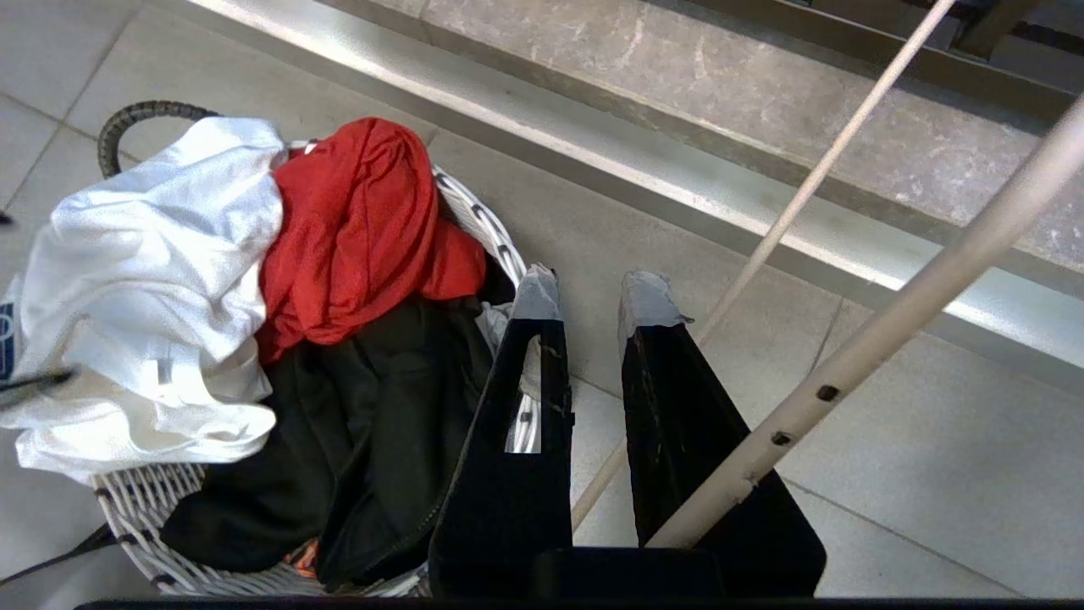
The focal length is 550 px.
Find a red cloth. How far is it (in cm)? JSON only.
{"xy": [367, 248], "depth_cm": 37.8}
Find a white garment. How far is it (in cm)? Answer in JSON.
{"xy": [141, 302], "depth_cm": 33.6}
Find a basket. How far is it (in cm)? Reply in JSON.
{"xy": [141, 492], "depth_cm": 42.1}
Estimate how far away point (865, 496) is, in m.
0.64
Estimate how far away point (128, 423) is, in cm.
35.0
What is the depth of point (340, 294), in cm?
38.1
